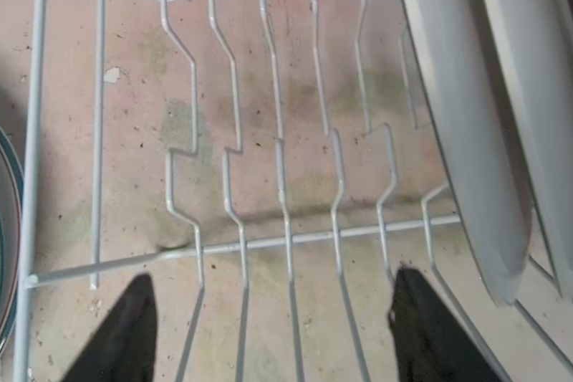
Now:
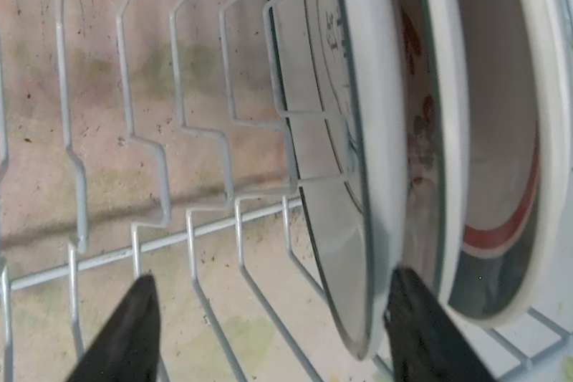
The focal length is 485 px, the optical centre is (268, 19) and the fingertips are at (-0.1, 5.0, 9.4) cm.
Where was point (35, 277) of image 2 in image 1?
[262, 241]
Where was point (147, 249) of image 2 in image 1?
[344, 235]
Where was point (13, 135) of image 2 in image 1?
[248, 139]
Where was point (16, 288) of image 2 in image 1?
[250, 247]
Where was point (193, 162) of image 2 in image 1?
[384, 170]
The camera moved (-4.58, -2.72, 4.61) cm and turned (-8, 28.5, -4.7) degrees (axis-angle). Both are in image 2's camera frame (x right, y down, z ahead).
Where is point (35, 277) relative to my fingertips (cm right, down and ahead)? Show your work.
In image 1: (262, 241)
Lens distortion: small
Corrected for the turn = (262, 241) rotated by (8, -28.5, 4.7) degrees = (-14, 177)
Shift in y = 177 - 277 = -100 px
Pixels from centre = 177 - 19 = 158 px
Depth = (focal length * move down - pixels from centre * move ahead) / shift = (485 * (-2.72) - 158 * 4.61) / (-100) = (-1319.2 - 728.38) / (-100) = -2047.58 / (-100) = 20.5 cm
Right of the camera ≈ -9.9 cm
Down from the camera ≈ 10.2 cm
Offset = (right, down, depth) - fingertips = (-9.9, 10.2, 20.5) - (-0.1, 5.0, 9.4) = (-9.8, 5.2, 11.1) cm
Between the fingers? no
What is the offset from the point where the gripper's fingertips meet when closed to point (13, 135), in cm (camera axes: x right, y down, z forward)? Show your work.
In image 1: (248, 139)
Lens distortion: small
Corrected for the turn = (248, 139) rotated by (8, -28.5, 4.7) degrees = (-27, 68)
Shift in y = 68 - 135 = -67 px
Pixels from centre = 68 - 19 = 49 px
Depth = (focal length * move down - pixels from centre * move ahead) / shift = (485 * (-2.72) - 49 * 4.61) / (-67) = (-1319.2 - 225.89) / (-67) = -1545.09 / (-67) = 23.1 cm
Right of the camera ≈ -12.2 cm
Down from the camera ≈ 5.1 cm
Offset = (right, down, depth) - fingertips = (-12.2, 5.1, 23.1) - (-0.1, 5.0, 9.4) = (-12.1, 0.1, 13.7) cm
Between the fingers? no
